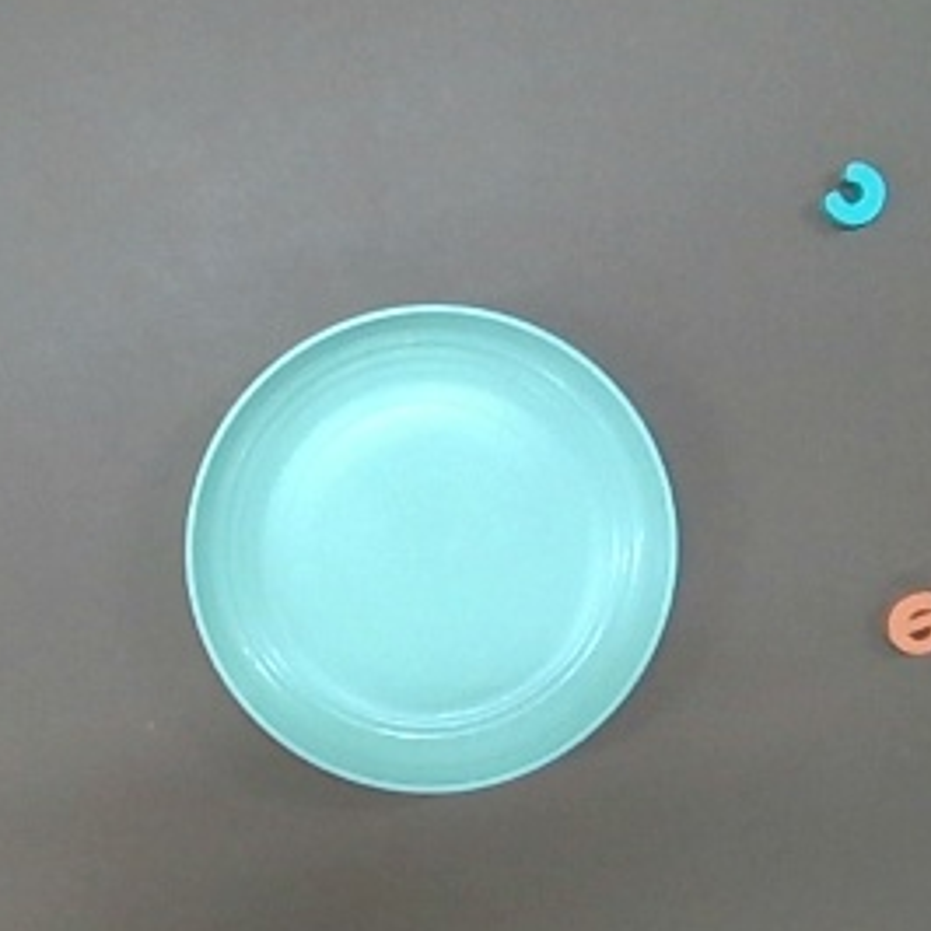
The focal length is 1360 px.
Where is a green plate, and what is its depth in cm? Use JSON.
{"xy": [428, 526], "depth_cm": 56.2}
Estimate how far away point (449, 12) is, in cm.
54.9
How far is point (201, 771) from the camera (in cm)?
57.9
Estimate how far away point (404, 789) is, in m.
0.555
